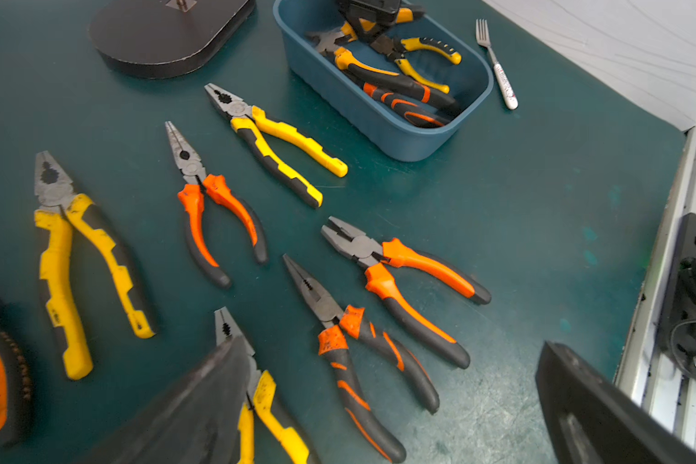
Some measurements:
In this wrist-cam shot, is the blue storage box @ <368, 120> on the left or the right side of the fingers?
left
I want to know how far the blue storage box @ <368, 120> is from the camera. (in millimeters)
320mm
